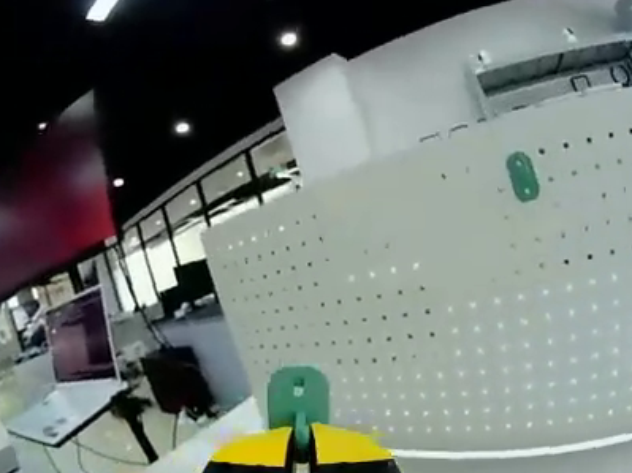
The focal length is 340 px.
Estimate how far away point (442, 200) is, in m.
0.300
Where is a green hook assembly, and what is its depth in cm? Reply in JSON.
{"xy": [300, 397], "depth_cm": 12.8}
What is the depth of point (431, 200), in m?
0.306
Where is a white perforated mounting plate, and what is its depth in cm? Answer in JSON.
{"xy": [487, 307], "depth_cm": 29.7}
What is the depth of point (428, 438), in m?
0.369
